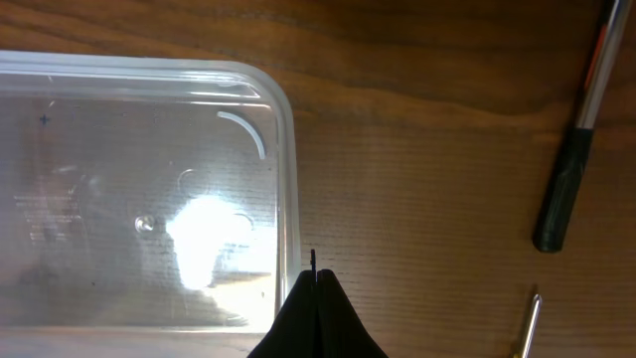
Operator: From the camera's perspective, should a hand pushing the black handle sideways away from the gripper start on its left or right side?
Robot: Left
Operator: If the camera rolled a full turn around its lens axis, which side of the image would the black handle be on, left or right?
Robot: Right
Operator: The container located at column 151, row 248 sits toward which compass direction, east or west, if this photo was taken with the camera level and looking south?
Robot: East
